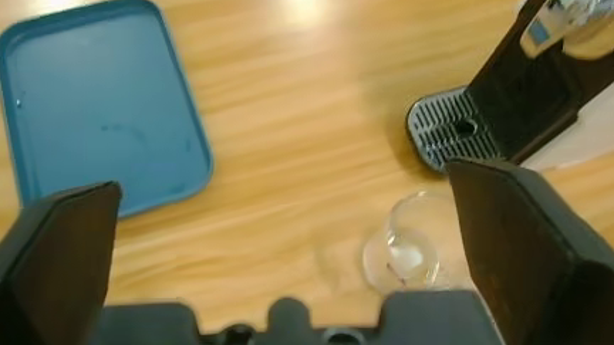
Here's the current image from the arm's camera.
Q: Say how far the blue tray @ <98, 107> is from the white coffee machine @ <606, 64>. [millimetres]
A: 411
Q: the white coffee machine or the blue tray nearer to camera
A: white coffee machine
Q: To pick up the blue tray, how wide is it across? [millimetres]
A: 172
